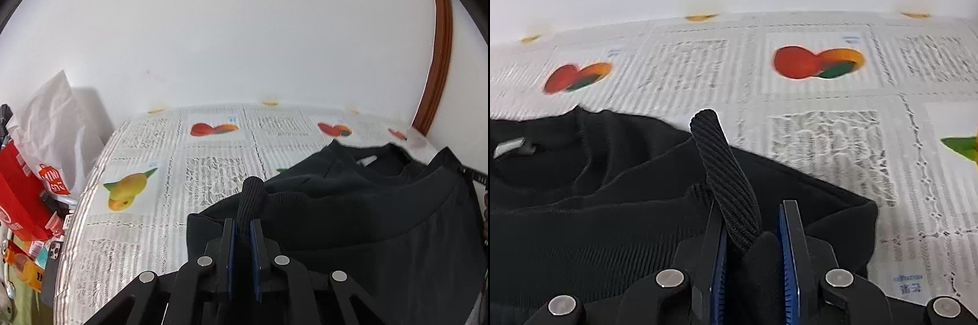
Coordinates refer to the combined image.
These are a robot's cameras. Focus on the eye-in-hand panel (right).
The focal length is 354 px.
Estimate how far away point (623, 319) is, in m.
0.06
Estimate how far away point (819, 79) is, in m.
0.29
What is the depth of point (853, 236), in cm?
15.0
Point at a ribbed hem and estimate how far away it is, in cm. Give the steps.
Position in the image: (724, 171)
Edges: (709, 187), (744, 172)
Size in the image = √((744 − 709)² + (187 − 172)²) = 38 px
Physical size ≈ 1.3 cm
Depth = focal length × physical size ÷ size in the image = 354 × 1.3 ÷ 38 = 12.1 cm
